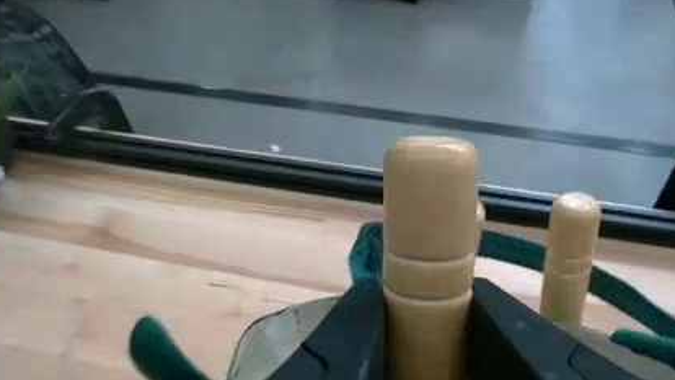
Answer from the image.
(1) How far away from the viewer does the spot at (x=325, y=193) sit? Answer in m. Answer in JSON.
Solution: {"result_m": 0.457}
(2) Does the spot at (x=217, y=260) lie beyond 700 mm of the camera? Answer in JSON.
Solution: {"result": false}
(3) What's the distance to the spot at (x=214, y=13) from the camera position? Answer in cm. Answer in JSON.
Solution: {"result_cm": 268.2}
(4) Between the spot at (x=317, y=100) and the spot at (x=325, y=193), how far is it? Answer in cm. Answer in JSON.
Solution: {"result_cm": 169.1}
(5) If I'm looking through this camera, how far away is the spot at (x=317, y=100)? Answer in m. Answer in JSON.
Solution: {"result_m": 2.109}
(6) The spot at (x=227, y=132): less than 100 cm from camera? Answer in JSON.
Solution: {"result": false}
